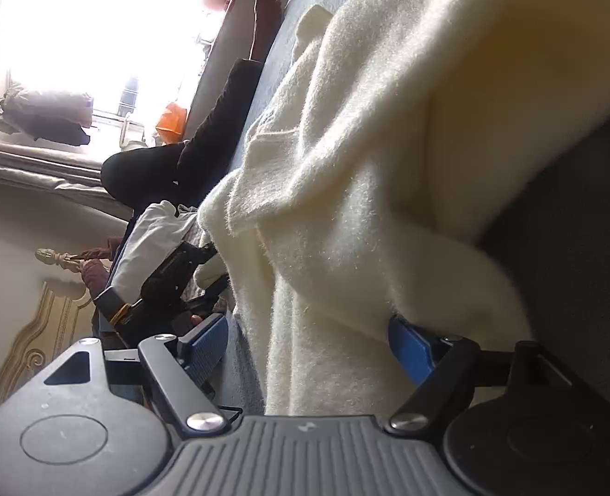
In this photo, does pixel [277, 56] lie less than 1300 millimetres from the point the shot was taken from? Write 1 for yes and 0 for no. 1
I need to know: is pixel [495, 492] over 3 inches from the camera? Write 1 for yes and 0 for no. 0
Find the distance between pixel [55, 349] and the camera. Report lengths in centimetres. Approximately 129.0 centimetres
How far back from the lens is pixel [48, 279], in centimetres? Approximately 155.6 centimetres
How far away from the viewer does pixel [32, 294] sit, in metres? Approximately 1.445 metres
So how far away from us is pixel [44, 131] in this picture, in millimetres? Approximately 1818 millimetres
